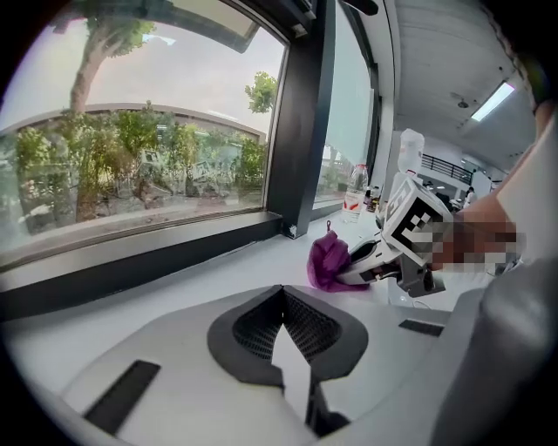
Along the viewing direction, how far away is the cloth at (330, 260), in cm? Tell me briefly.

19.4 centimetres.

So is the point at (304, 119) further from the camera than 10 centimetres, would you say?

yes

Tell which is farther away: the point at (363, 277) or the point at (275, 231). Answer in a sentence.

The point at (275, 231) is deeper.

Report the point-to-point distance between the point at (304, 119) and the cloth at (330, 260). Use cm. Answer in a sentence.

My estimate is 31.4 centimetres.

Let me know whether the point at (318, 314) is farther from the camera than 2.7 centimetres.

yes

